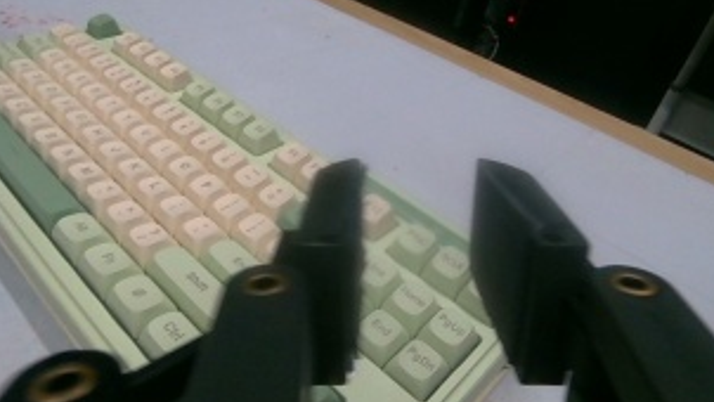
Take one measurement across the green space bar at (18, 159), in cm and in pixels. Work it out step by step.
Actual size: about 1.8 cm
Edges: (1, 175), (31, 149)
Size in pixels = sqrt((31 - 1)^2 + (175 - 149)^2) = 40 px
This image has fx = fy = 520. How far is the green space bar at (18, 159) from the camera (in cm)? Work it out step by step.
Depth = focal length * actual size / size in pixels = 520 * 1.8 / 40 = 23.4 cm
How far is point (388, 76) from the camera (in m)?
0.47
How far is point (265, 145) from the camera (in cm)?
27.9
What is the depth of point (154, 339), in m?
0.18
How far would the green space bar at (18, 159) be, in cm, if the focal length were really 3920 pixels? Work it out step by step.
Depth = focal length * actual size / size in pixels = 3920 * 1.8 / 40 = 176.4 cm
